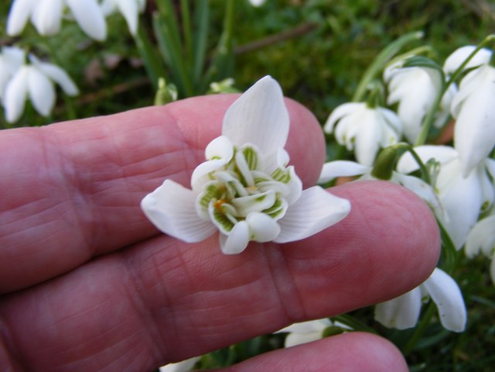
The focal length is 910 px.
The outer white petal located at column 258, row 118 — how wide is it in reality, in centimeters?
Approximately 1.0cm
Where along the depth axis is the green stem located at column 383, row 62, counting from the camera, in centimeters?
Approximately 19.5cm
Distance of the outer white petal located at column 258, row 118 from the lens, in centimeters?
Approximately 15.0cm
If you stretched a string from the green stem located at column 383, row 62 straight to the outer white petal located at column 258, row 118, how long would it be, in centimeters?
Approximately 5.4cm
